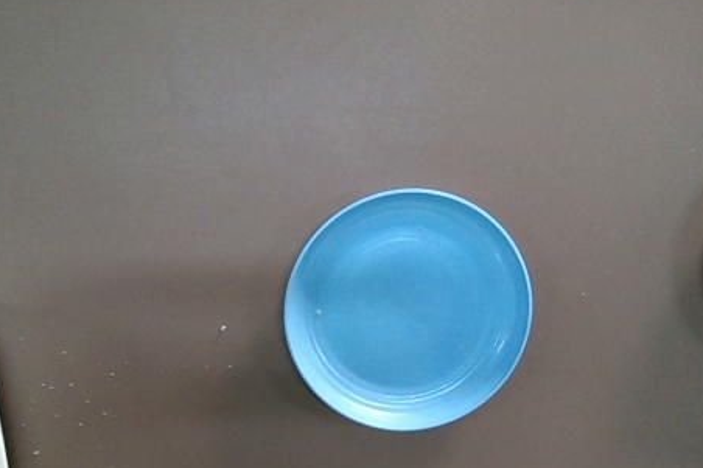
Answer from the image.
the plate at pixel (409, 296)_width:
19.7 cm
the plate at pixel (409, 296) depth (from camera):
49.7 cm
